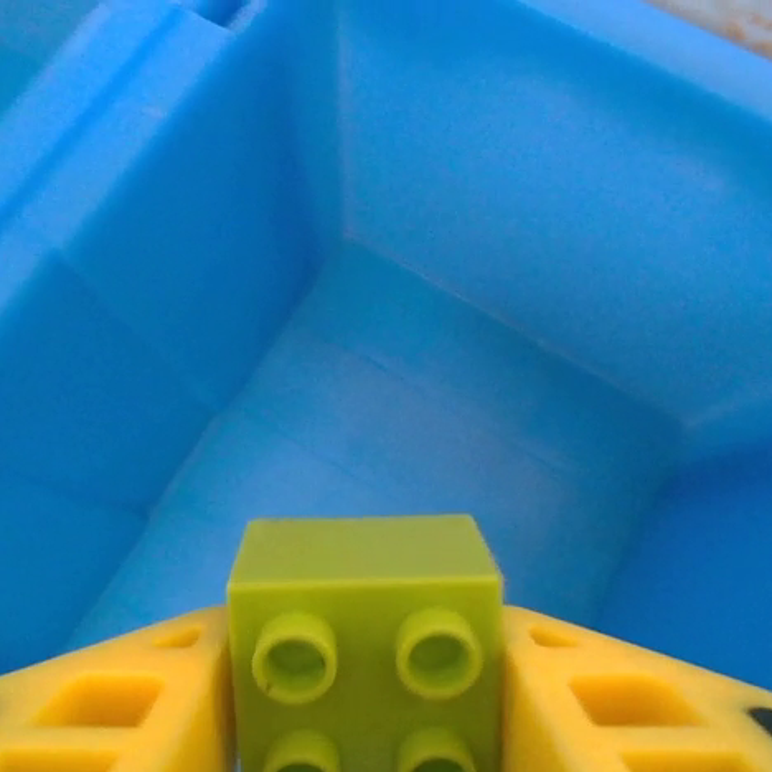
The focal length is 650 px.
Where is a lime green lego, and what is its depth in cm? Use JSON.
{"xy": [365, 619], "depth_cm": 7.5}
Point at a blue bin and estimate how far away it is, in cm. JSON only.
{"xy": [530, 264], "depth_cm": 17.3}
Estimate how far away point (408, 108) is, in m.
0.15
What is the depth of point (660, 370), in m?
0.18
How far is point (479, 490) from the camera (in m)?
0.20
